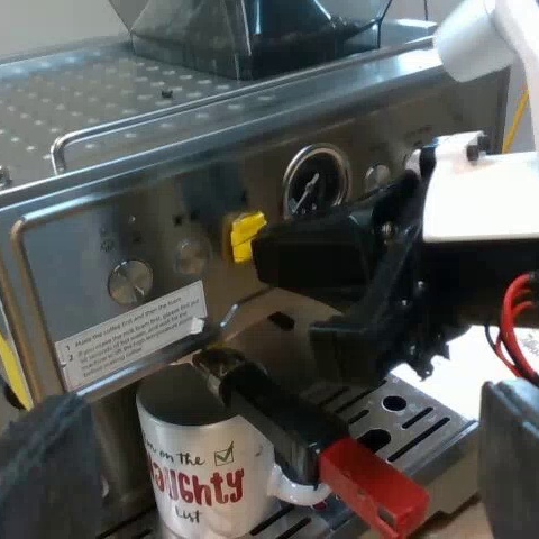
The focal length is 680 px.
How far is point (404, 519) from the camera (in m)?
0.267
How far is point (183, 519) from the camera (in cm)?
42.5
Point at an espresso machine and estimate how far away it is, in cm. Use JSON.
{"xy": [72, 145], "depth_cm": 26.1}
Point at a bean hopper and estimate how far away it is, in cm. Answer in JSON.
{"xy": [239, 34], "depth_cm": 35.1}
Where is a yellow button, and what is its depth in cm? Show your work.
Location: (245, 234)
Opposite edges: (232, 260), (254, 212)
Apparent size = √((254 − 232)² + (260 − 212)²) = 53 px
Real size ≈ 2.4 cm
Depth = focal length × real size ÷ apparent size = 680 × 2.4 ÷ 53 = 30.8 cm
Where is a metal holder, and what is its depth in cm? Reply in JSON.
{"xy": [220, 365], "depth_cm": 35.8}
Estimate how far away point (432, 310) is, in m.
0.263
